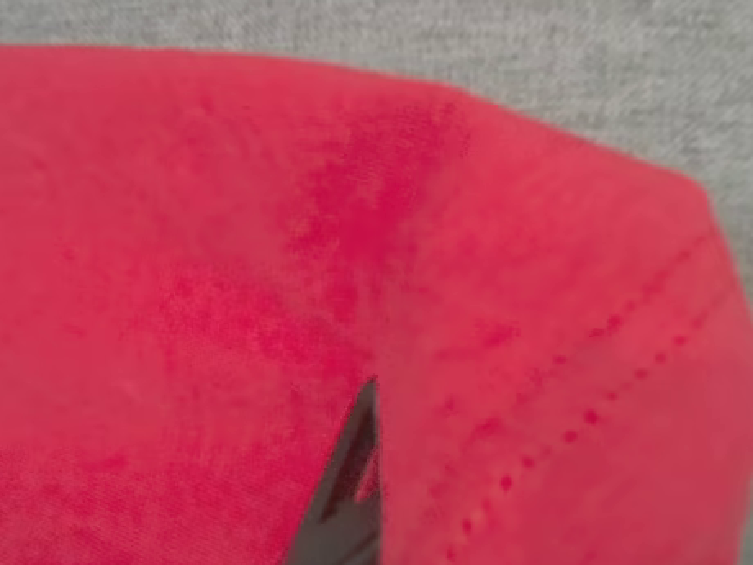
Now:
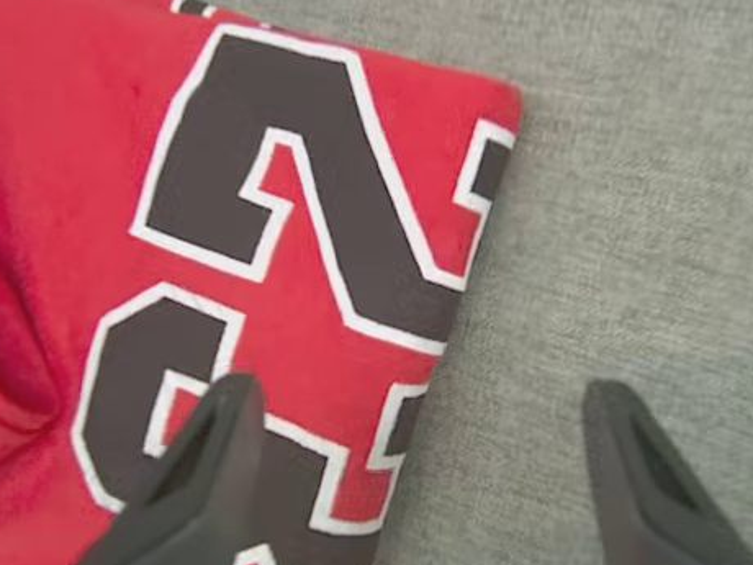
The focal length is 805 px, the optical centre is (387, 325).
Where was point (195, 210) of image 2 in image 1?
moved
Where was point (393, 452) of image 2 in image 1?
moved
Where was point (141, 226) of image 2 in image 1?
moved
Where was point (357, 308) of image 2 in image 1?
moved
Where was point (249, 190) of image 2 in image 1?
moved
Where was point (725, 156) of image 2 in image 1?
[217, 13]
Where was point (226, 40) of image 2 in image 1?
moved
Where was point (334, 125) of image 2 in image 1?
moved
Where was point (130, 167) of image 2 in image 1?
moved
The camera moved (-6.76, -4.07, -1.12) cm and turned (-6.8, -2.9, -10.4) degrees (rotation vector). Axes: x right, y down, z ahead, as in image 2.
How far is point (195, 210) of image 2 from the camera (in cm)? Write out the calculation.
In image 1: it moved, so can't triangulate
Estimated depth ≈ 14.9 cm
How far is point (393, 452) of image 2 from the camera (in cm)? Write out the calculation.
In image 1: it moved, so can't triangulate
Estimated depth ≈ 14.4 cm
